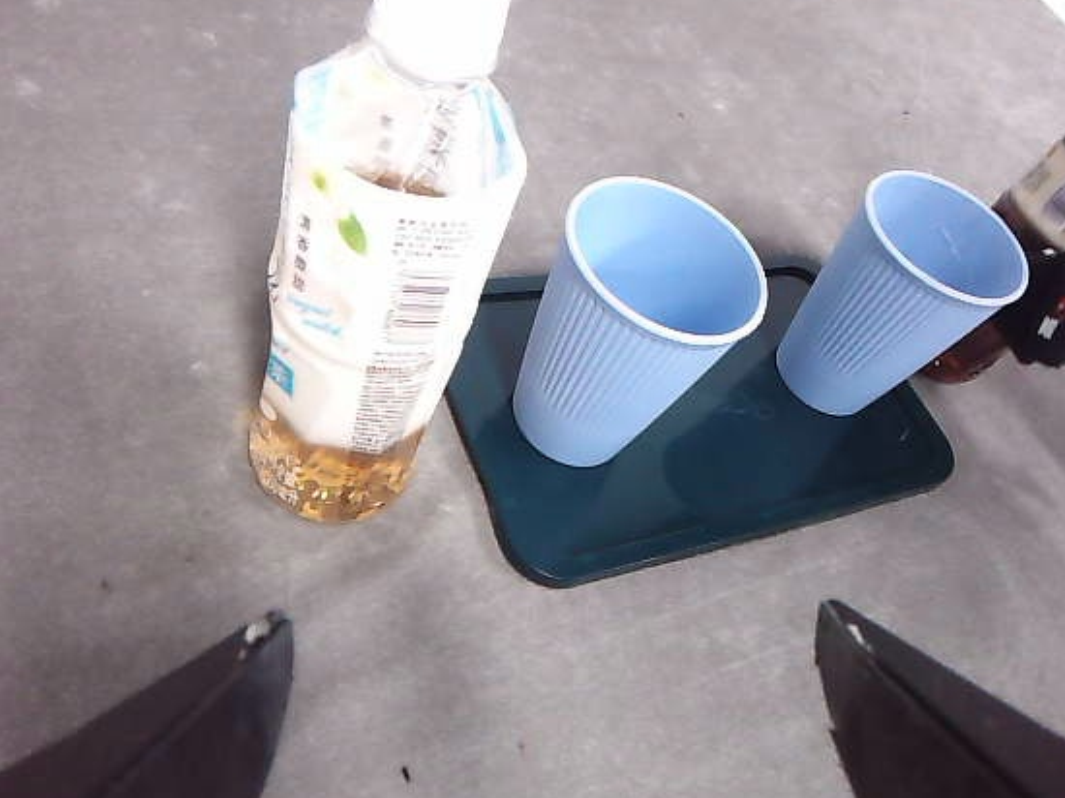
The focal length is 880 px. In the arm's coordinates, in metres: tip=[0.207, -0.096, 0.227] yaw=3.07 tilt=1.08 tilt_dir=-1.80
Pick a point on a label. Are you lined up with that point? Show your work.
Label: pixel (376, 274)
Spot straight below the gripper: below the picture
Offset right in the picture ≈ -0.036 m
Offset up in the picture ≈ 0.122 m
Picture right, in the arm's axes = (cos(yaw), sin(yaw)) = (cos(3.07), sin(3.07)) = (-0.997, 0.072)
Picture up, in the arm's axes = (-sin(yaw), cos(yaw)) = (-0.072, -0.997)
Move = offset right * picture right + offset up * picture up = -0.036 * (-0.997, 0.072) + 0.122 * (-0.072, -0.997) = (0.027, -0.124) m
Goal = tip + move = (0.207, -0.096) + (0.027, -0.124) = (0.234, -0.220) m
Length of the move = sqrt(0.027^2 + (-0.124)^2) = 0.127 m
Lined up (within 0.02 m)? 0.127 >= 0.02, so no
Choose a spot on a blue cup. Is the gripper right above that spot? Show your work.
Blue cup: pixel (655, 285)
Spot straight below the gripper: below the picture
Offset right in the picture ≈ 0.079 m
Offset up in the picture ≈ 0.231 m
Picture right, in the arm's axes = (cos(yaw), sin(yaw)) = (cos(3.07), sin(3.07)) = (-0.997, 0.072)
Picture up, in the arm's axes = (-sin(yaw), cos(yaw)) = (-0.072, -0.997)
Move = offset right * picture right + offset up * picture up = 0.079 * (-0.997, 0.072) + 0.231 * (-0.072, -0.997) = (-0.095, -0.225) m
Goal = tip + move = (0.207, -0.096) + (-0.095, -0.225) = (0.112, -0.321) m
Length of the move = sqrt((-0.095)^2 + (-0.225)^2) = 0.244 m
Lined up (within 0.02 m)? 0.244 >= 0.02, so no
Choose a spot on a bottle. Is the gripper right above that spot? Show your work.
Bottle: pixel (407, 157)
Spot straight below the gripper: below the picture
Offset right in the picture ≈ -0.034 m
Offset up in the picture ≈ 0.133 m
Picture right, in the arm's axes = (cos(yaw), sin(yaw)) = (cos(3.07), sin(3.07)) = (-0.997, 0.072)
Picture up, in the arm's axes = (-sin(yaw), cos(yaw)) = (-0.072, -0.997)
Move = offset right * picture right + offset up * picture up = -0.034 * (-0.997, 0.072) + 0.133 * (-0.072, -0.997) = (0.024, -0.135) m
Goal = tip + move = (0.207, -0.096) + (0.024, -0.135) = (0.231, -0.231) m
Length of the move = sqrt(0.024^2 + (-0.135)^2) = 0.137 m
Lined up (within 0.02 m)? 0.137 >= 0.02, so no
